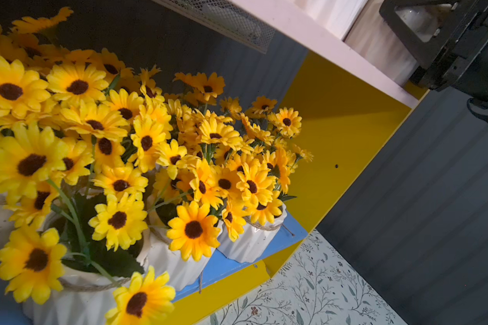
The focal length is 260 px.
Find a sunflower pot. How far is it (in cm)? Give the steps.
Pixel: (244, 250)
Edges: (222, 253), (282, 224)
Size in pixels = √((282 − 222)² + (253 − 224)²) = 67 px
Physical size ≈ 9.0 cm
Distance from the camera = focal length × physical size / size in pixels = 260 × 9.0 / 67 = 34.9 cm
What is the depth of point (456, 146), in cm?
62.7
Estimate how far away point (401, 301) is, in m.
0.752
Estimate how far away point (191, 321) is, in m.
0.418
